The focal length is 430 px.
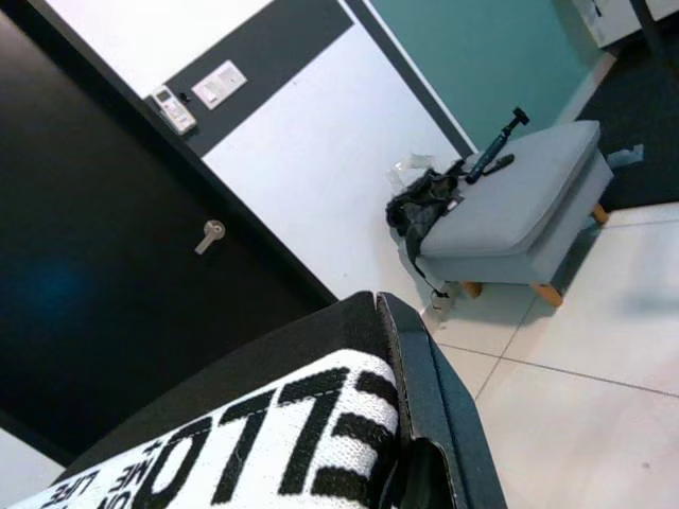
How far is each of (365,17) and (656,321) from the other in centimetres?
119.9

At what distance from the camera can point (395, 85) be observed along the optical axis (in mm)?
1449

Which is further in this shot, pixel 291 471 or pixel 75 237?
pixel 75 237

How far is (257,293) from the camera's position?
136.2cm

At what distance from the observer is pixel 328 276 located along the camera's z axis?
133.5cm

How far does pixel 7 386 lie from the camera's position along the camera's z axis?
1073mm

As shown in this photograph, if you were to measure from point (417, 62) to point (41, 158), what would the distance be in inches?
46.73

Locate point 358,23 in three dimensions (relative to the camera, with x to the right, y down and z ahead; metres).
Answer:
(0.060, -0.733, 1.385)

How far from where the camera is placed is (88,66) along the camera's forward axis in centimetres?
105.0

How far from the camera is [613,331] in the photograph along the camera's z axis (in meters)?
1.021

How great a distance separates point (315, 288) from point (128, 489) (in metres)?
1.194

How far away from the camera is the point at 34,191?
3.584 ft

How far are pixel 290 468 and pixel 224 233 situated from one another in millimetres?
1297

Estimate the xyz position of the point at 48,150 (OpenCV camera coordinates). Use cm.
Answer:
(-75.5, -25.8, 110.6)

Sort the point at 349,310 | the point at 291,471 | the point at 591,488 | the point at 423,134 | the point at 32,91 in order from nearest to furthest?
the point at 291,471, the point at 349,310, the point at 591,488, the point at 32,91, the point at 423,134

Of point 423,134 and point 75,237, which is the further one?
point 423,134

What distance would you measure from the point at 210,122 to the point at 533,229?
0.890m

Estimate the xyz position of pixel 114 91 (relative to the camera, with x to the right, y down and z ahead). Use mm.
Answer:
(-568, -398, 1075)

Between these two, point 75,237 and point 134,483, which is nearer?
point 134,483

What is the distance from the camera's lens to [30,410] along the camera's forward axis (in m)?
1.095

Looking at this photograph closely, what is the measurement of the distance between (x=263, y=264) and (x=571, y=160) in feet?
3.026

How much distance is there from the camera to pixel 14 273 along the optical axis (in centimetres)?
107.0

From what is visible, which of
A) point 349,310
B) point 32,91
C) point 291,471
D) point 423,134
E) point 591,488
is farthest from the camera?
point 423,134
